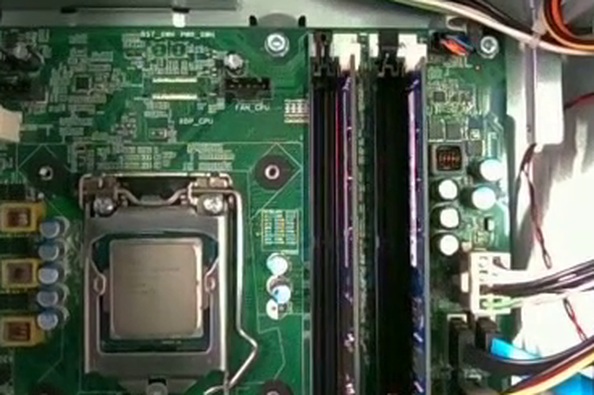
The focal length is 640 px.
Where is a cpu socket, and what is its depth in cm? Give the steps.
Location: (162, 231)
Edges: (161, 174), (161, 379)
Span in the image = 379 − 174 = 205 px
True span ≈ 6.7 cm
Depth = focal length × true span / span in the image = 640 × 6.7 / 205 = 20.9 cm
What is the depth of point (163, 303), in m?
0.207
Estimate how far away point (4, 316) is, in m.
0.209
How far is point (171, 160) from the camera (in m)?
0.215
